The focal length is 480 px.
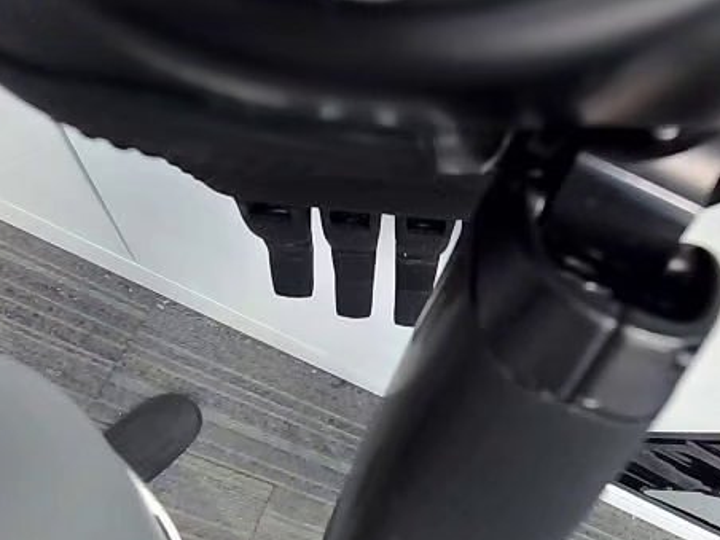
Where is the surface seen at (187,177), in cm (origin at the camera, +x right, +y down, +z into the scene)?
(-9.3, -4.9, 28.9)

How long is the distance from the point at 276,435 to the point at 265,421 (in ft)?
0.116

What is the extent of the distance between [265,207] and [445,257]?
0.183ft

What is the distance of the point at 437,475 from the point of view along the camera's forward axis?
0.059 meters

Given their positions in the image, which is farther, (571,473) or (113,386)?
(113,386)

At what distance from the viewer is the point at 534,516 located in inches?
2.24

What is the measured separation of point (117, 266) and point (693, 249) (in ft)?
1.487

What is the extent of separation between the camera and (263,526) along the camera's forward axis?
918 millimetres

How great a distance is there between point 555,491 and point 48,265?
849 millimetres

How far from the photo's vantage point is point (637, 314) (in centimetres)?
4.7

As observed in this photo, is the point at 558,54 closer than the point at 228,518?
Yes

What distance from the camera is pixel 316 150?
6.5 cm

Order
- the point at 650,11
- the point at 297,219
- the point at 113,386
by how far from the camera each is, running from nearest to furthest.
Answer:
the point at 650,11, the point at 297,219, the point at 113,386

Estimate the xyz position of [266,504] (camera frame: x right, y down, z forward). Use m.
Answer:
(-0.178, 0.447, 0.912)

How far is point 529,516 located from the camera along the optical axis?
0.057 metres

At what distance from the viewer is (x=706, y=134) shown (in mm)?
50

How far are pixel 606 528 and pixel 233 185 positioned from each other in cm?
115.7

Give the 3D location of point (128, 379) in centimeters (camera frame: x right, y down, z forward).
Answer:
(-37.7, 18.5, 84.4)

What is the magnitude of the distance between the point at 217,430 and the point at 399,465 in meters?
0.896

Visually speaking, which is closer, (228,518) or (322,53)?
(322,53)

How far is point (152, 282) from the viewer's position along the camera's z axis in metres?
0.455

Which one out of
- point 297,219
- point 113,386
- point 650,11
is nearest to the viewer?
point 650,11

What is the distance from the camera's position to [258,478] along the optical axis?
35.62 inches
